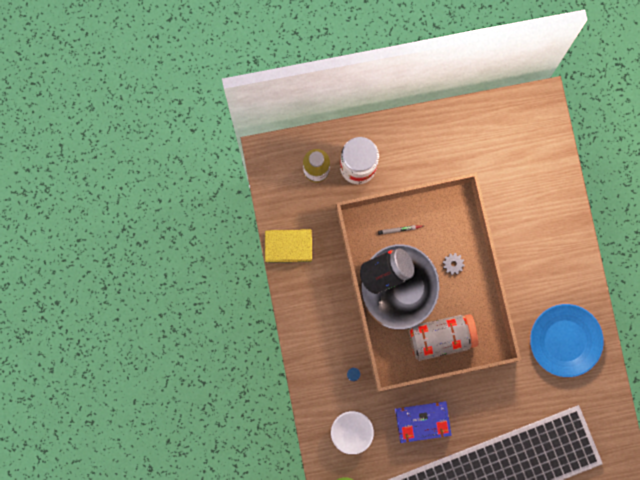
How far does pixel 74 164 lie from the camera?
4033 mm

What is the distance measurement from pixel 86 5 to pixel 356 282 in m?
1.424

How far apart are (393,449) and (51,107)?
1505 millimetres

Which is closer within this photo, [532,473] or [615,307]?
[532,473]

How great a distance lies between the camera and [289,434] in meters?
3.935

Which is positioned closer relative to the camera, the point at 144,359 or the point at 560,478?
the point at 560,478

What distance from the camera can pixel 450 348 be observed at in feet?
10.133

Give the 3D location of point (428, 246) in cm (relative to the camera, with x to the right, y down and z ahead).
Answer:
(23.0, 1.4, 318.1)

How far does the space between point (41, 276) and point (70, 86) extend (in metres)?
0.521

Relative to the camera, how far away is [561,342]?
3.152m

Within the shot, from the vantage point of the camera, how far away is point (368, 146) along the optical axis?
10.063 feet

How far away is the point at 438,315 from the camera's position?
124.42 inches

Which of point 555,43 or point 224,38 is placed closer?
point 555,43

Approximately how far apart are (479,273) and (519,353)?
0.201 meters

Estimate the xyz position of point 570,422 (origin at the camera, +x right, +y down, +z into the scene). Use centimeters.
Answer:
(52.1, 37.9, 311.9)

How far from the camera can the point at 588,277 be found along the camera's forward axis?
3175mm

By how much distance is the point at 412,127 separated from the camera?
126.73 inches
